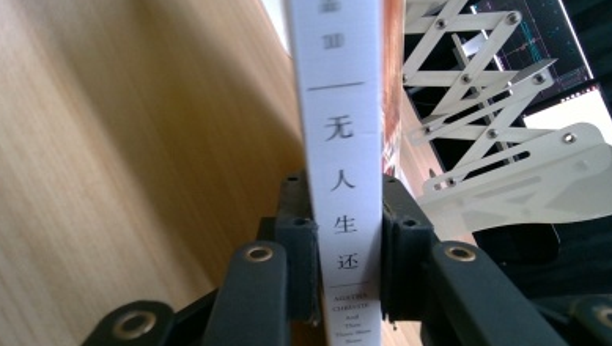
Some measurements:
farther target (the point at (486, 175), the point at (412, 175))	point at (412, 175)
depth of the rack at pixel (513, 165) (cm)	32
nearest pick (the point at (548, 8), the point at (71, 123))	point at (71, 123)
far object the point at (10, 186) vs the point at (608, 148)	point at (608, 148)
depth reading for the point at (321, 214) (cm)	8
